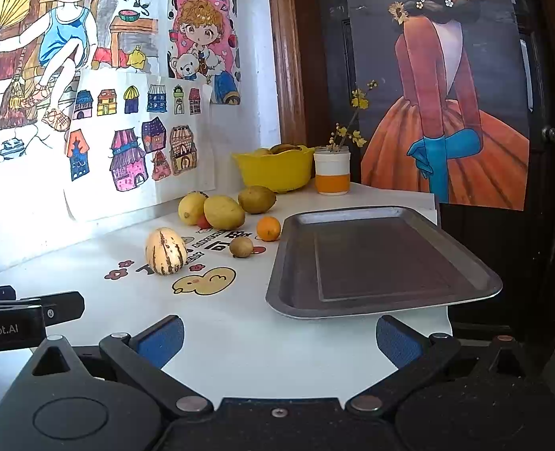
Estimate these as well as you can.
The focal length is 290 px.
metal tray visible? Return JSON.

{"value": true}

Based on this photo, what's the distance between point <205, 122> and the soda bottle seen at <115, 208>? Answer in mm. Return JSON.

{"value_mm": null}

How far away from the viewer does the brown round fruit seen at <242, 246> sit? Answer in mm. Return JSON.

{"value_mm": 354}

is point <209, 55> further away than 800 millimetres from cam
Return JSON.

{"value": false}

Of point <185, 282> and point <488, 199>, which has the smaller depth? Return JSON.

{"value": "point <185, 282>"}

